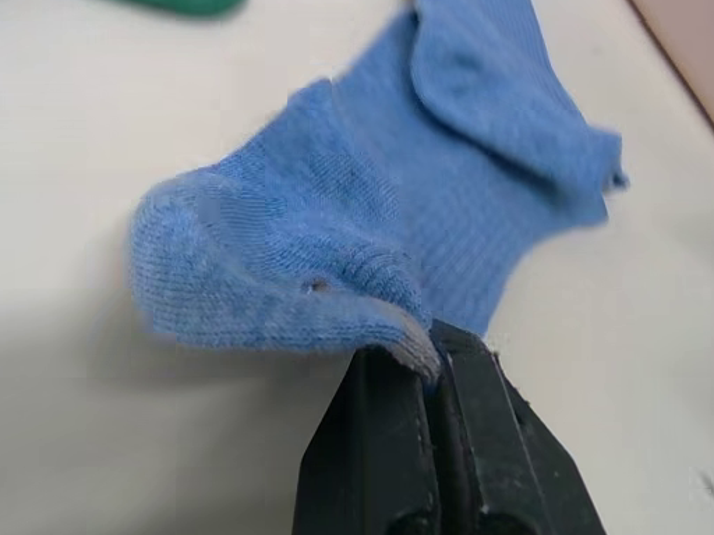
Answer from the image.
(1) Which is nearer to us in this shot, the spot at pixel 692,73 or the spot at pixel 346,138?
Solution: The spot at pixel 346,138
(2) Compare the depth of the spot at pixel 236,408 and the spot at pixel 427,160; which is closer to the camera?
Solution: The spot at pixel 236,408
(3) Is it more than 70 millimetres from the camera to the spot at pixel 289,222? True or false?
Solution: True
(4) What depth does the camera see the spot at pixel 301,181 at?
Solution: 118 millimetres
